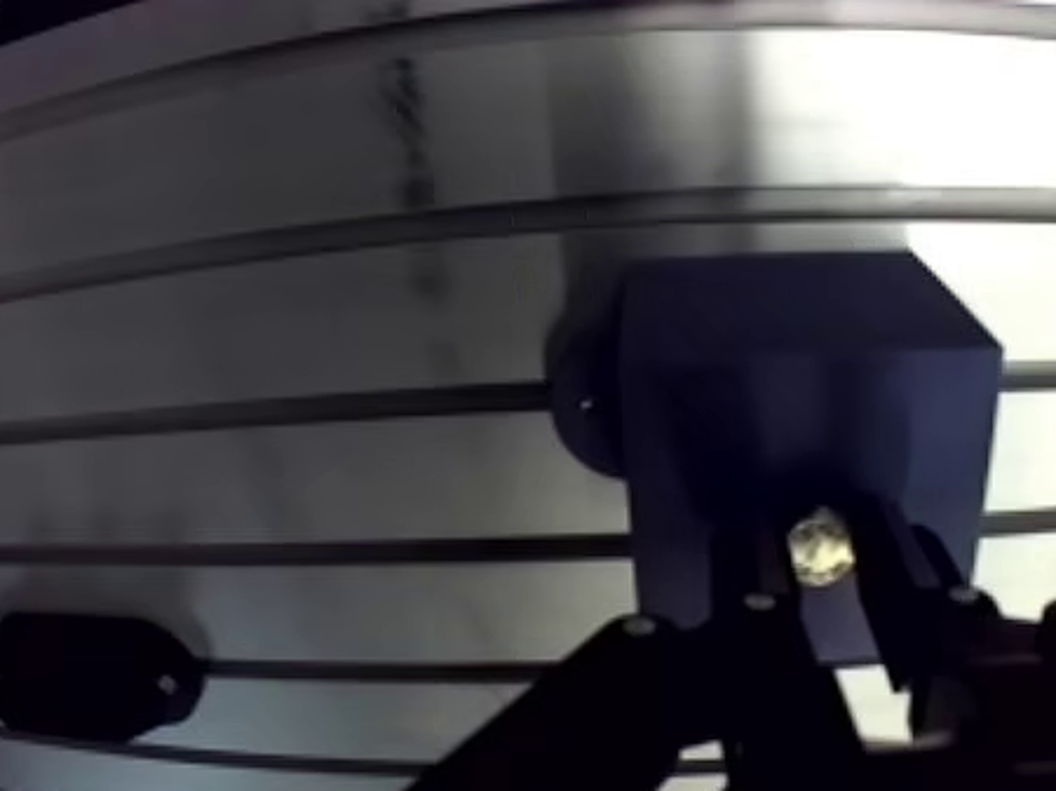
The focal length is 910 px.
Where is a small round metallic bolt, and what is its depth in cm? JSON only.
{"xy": [820, 533], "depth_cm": 17.7}
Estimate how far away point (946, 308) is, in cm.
18.5
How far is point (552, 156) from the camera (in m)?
0.214
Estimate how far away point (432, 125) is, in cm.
21.0
